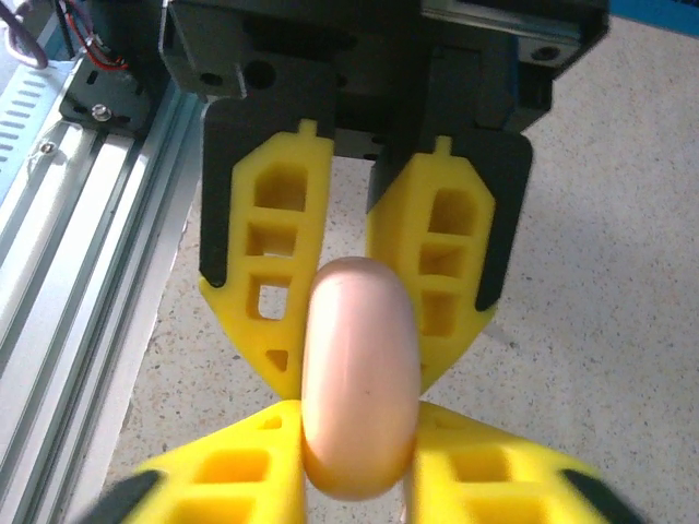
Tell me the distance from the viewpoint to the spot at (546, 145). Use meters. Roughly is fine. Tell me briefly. Looks like 0.44 meters.
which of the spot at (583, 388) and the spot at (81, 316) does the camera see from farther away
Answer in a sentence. The spot at (583, 388) is deeper.
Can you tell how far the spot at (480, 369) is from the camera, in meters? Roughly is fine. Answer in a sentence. It's 0.34 meters away.
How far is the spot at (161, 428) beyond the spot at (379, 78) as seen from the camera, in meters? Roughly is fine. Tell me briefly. Roughly 0.19 meters farther from the camera.
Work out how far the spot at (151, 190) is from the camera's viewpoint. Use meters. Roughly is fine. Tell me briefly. 0.35 meters.
